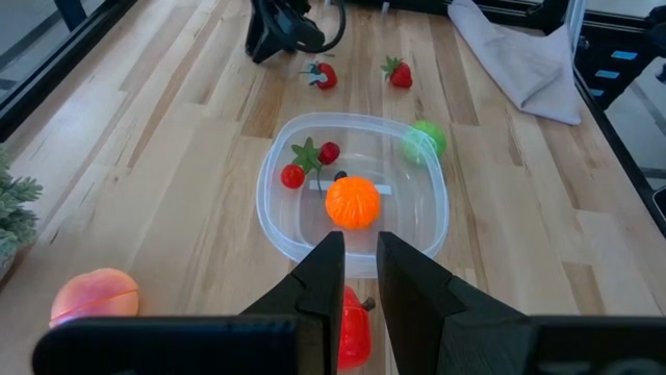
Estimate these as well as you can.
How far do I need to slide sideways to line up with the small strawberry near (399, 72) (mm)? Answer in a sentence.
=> The TCP must translate sideways to align with the small strawberry near (399, 72), by 76 mm right.
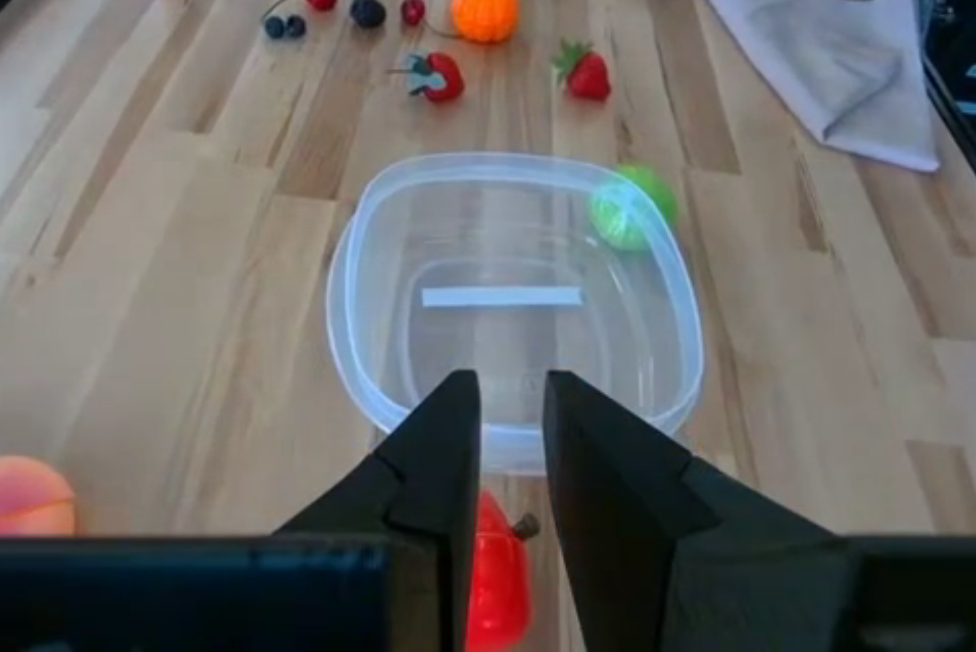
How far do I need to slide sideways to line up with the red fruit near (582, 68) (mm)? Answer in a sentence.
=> The TCP must translate sideways to align with the red fruit near (582, 68), by 73 mm right.
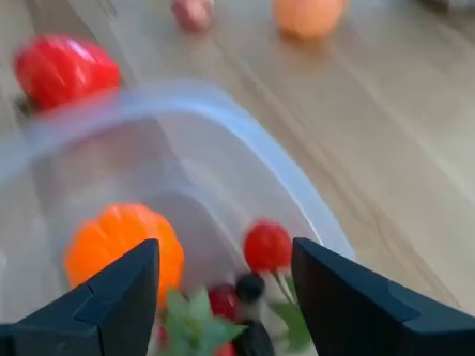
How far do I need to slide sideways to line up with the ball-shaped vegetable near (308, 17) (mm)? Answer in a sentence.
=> The TCP must translate sideways to align with the ball-shaped vegetable near (308, 17), by 66 mm right.
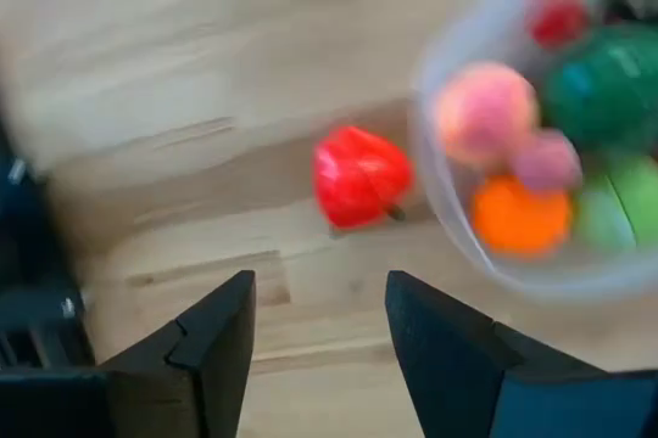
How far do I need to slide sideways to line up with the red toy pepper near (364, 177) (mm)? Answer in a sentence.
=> The TCP must translate sideways to align with the red toy pepper near (364, 177), by 30 mm right.
